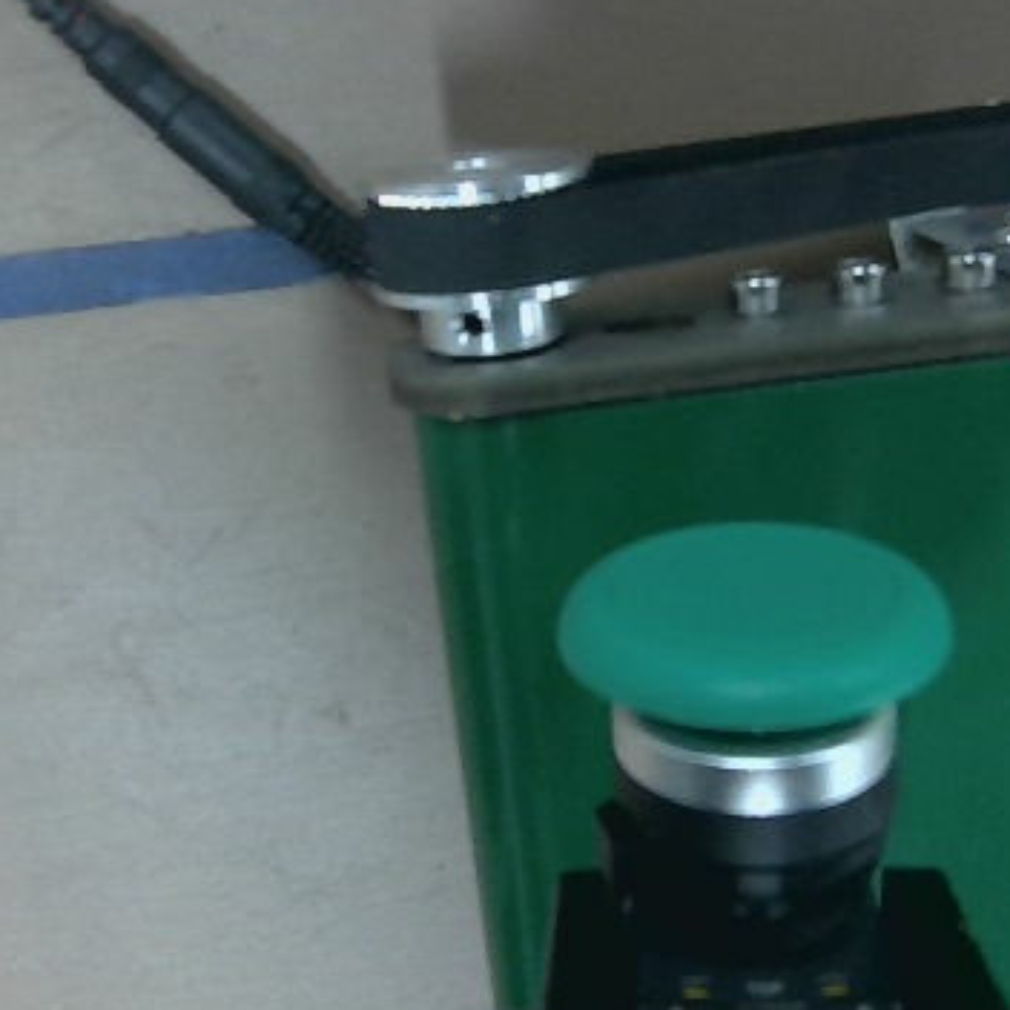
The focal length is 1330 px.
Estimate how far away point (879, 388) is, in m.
0.167
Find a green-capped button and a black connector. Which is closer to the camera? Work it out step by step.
Green-capped button: pixel (715, 626), depth ≈ 12.8 cm
Black connector: pixel (130, 67), depth ≈ 19.9 cm
Compare the depths: 12.8 < 19.9
Closer: green-capped button
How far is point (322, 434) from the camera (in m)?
0.230
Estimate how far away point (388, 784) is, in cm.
25.6
